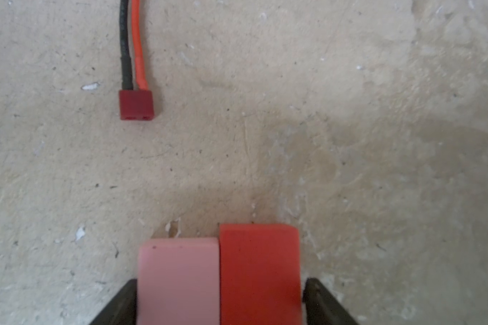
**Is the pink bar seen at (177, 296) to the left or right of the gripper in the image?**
left

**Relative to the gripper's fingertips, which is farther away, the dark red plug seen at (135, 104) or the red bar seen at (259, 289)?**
the dark red plug

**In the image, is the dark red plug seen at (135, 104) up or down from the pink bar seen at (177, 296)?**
up

